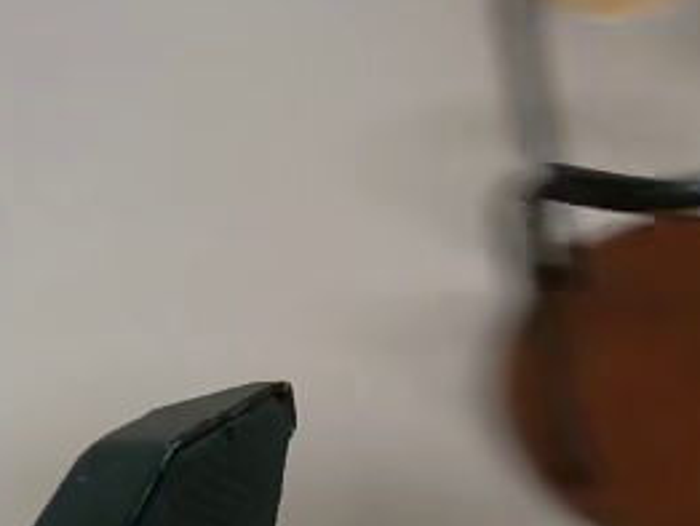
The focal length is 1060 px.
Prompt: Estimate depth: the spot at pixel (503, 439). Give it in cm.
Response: 28.8 cm

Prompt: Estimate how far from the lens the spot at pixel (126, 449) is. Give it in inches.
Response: 3.1 in

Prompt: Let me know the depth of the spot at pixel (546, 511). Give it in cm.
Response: 27.3 cm

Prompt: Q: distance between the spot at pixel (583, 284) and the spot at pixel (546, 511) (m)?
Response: 0.071 m

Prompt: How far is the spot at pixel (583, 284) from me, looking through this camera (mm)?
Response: 307 mm

